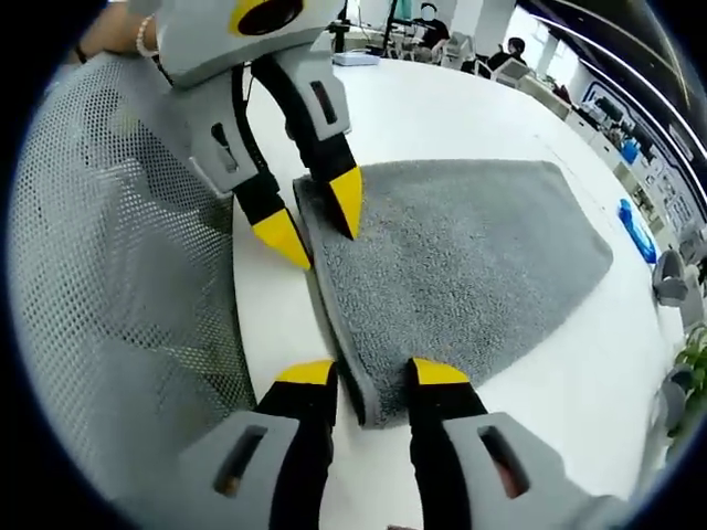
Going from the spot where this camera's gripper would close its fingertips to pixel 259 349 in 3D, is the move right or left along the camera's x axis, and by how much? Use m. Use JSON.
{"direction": "left", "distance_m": 0.075}

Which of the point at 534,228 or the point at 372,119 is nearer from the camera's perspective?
the point at 534,228

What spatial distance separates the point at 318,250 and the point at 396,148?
0.16 m

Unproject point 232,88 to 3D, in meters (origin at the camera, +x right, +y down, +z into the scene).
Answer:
(-0.064, -0.081, 0.076)

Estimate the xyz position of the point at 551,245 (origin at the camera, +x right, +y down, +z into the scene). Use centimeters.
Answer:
(17.9, -1.2, 17.4)

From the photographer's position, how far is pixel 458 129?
28.8 centimetres

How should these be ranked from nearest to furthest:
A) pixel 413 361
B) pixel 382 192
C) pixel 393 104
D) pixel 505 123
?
pixel 413 361, pixel 382 192, pixel 393 104, pixel 505 123

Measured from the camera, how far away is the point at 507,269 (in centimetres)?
15.4

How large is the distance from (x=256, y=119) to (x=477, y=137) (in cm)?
31.7

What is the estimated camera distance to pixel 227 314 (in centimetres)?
12.9

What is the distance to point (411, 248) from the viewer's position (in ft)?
0.51

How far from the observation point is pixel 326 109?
0.11 metres

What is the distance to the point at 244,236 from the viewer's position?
16.1cm

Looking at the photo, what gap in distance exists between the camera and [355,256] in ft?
0.49

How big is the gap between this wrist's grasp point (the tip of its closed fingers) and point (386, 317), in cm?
2.2

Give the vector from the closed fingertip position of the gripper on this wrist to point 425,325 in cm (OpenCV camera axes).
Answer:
(2.4, -1.6, 0.2)

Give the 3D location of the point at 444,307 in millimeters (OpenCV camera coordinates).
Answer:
(48, 30, 136)

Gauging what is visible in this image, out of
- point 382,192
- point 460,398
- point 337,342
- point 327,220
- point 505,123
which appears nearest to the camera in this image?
point 460,398

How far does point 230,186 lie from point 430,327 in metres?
0.13

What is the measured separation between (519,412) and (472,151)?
288mm

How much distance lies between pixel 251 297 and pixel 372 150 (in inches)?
7.26

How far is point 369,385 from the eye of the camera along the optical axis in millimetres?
109

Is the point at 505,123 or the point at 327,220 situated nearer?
the point at 327,220

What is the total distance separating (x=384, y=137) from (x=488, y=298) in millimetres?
207

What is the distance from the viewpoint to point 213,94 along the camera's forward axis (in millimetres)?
71

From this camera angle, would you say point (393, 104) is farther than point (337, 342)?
Yes

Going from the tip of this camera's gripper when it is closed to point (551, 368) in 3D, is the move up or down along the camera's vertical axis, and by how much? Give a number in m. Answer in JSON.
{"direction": "down", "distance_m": 0.033}
